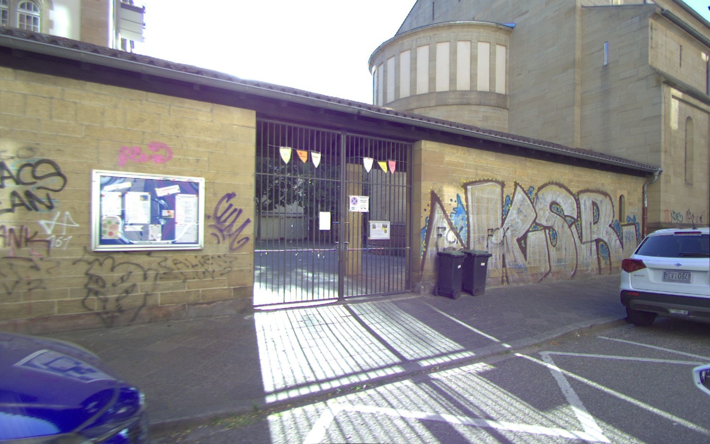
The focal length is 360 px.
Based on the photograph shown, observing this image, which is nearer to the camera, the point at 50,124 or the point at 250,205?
the point at 50,124

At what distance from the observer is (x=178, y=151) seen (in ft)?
17.4

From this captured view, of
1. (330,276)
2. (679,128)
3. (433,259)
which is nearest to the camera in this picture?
(433,259)

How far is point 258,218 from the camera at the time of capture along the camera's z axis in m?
33.5

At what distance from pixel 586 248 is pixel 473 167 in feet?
17.3

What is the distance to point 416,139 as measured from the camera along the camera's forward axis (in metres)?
7.77

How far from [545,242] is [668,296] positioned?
4.86 meters

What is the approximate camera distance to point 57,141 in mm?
4574

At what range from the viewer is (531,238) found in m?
9.63

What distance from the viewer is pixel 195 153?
541cm

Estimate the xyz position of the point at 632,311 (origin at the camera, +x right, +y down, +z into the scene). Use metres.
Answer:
(4.53, 1.37, 6.00)

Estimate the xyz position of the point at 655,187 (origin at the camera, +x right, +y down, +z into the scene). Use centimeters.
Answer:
(1028, -122, 1257)

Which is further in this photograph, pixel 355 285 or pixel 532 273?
pixel 532 273

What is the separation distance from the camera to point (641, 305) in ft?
18.5

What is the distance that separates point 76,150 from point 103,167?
1.24 feet

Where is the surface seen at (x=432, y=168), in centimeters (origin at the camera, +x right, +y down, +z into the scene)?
(160, -116, 782)

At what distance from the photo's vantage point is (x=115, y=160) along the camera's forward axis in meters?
4.91

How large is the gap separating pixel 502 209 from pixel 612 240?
5.49 meters

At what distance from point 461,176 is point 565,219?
4.40 metres

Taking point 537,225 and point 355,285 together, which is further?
point 537,225

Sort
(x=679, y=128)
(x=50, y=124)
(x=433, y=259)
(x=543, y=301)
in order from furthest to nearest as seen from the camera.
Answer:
1. (x=679, y=128)
2. (x=433, y=259)
3. (x=543, y=301)
4. (x=50, y=124)

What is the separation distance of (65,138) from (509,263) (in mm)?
9014

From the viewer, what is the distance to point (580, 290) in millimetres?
8324
